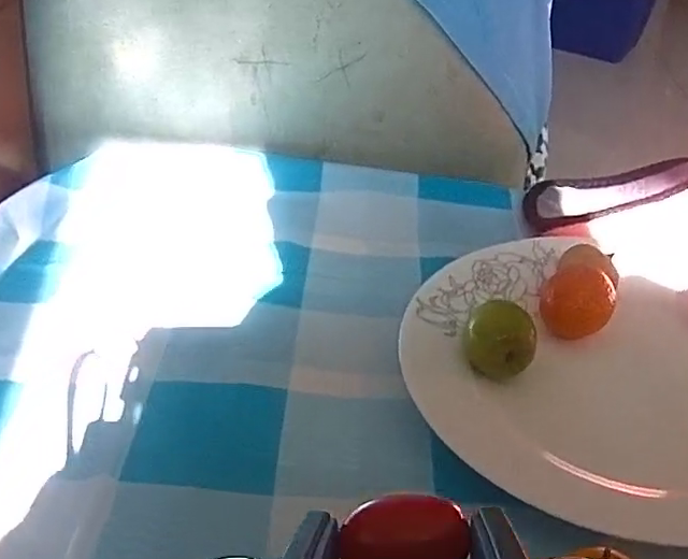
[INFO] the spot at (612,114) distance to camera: 152.1 cm.
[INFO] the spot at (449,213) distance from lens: 45.0 cm.
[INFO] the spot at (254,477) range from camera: 27.5 cm.
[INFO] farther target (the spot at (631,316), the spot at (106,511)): The spot at (631,316).
